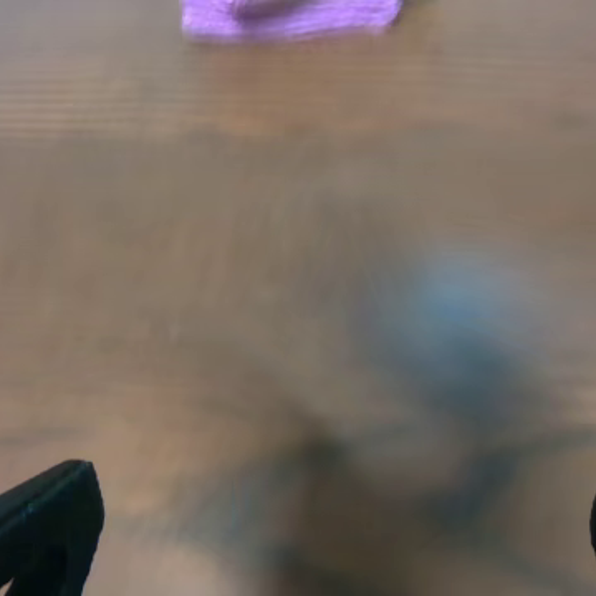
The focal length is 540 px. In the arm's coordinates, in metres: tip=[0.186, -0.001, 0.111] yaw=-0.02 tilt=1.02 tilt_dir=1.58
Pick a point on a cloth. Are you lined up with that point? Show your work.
Cloth: at (222, 27)
Going straight down, the gripper lands at: (349, 567)
Offset right in the picture ≈ -0.087 m
Offset up in the picture ≈ 0.325 m
Picture right, in the arm's axes = (cos(yaw), sin(yaw)) = (cos(-0.02), sin(-0.02)) = (1.000, -0.020)
Picture up, in the arm's axes = (-sin(yaw), cos(yaw)) = (0.020, 1.000)
Move = offset right × picture right + offset up × picture up = -0.087 × (1.000, -0.020) + 0.325 × (0.020, 1.000) = (-0.080, 0.327) m
Goal = tip + move = (0.186, -0.001) + (-0.080, 0.327) = (0.106, 0.326) m
Length of the move = √((-0.080)² + 0.327²) = 0.337 m
Lined up (within 0.02 m)? 0.337 ≥ 0.02, so no
